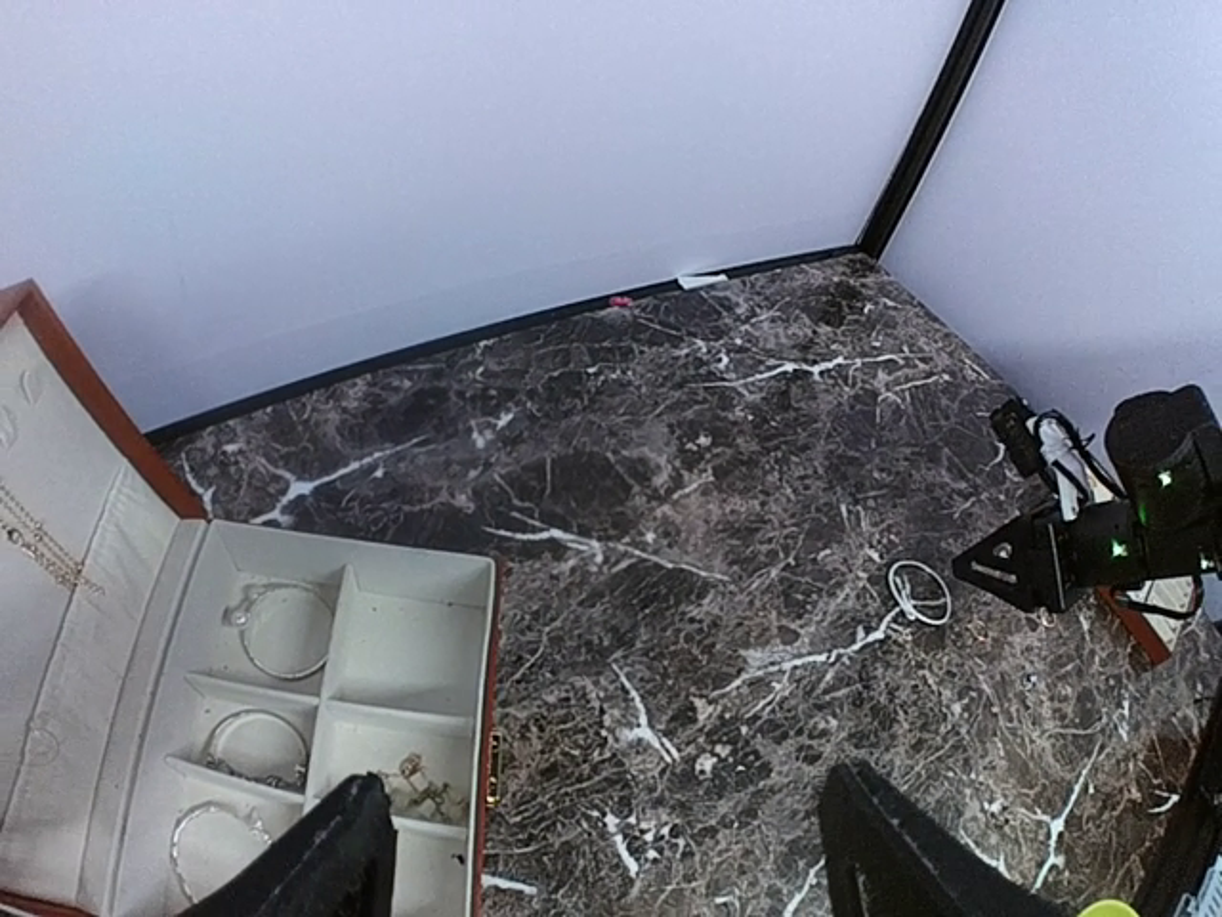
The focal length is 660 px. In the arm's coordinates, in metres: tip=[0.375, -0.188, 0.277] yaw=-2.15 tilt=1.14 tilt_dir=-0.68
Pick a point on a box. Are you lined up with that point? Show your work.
Box: at (172, 696)
Where the gripper would land if lowered straight down: (502, 893)
Error right in the picture ≈ -0.180 m
Error up in the picture ≈ 0.070 m
Picture right, in the arm's axes = (cos(yaw), sin(yaw)) = (cos(-2.15), sin(-2.15)) = (-0.547, -0.837)
Picture up, in the arm's axes = (-sin(yaw), cos(yaw)) = (0.837, -0.547)
Move = error right × picture right + error up × picture up = -0.180 × (-0.547, -0.837) + 0.070 × (0.837, -0.547) = (0.157, 0.112) m
New position = tip + move = (0.375, -0.188) + (0.157, 0.112) = (0.532, -0.076) m
Length of the move = √(0.157² + 0.112²) = 0.193 m
Lined up (within 0.02 m)? 0.193 ≥ 0.02, so no
